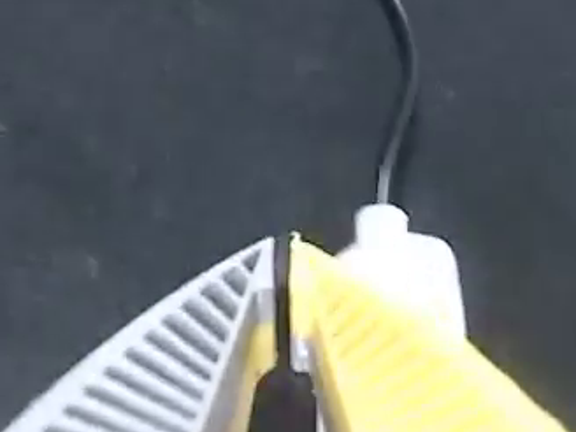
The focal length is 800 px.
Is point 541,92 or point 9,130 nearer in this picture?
point 9,130

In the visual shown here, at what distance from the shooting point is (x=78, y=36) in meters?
0.184

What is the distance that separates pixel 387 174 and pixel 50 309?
0.275ft

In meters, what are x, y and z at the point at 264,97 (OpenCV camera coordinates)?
(-0.006, -0.029, 0.195)

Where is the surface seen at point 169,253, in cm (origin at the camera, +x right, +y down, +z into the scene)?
(-2.6, 0.8, 17.6)

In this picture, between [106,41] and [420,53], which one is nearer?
[106,41]

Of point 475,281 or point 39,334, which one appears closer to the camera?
point 39,334

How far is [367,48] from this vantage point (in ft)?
0.688

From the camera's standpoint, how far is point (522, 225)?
208 mm

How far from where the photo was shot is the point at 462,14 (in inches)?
8.81

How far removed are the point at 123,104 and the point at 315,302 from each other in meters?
0.086

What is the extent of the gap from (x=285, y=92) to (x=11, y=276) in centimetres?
7.6

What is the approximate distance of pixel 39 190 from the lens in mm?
171

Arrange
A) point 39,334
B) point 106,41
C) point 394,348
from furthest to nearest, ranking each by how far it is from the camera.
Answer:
point 106,41, point 39,334, point 394,348

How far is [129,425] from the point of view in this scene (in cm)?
9.1

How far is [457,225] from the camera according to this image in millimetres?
202

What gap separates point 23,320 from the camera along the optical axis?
0.164 meters

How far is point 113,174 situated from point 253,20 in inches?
2.18

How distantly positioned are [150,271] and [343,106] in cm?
6.5

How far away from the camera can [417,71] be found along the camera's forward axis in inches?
8.29

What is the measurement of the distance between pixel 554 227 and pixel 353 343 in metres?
0.123

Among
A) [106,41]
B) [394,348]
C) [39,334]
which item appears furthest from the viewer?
[106,41]

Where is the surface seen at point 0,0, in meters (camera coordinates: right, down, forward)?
(-0.065, -0.049, 0.181)
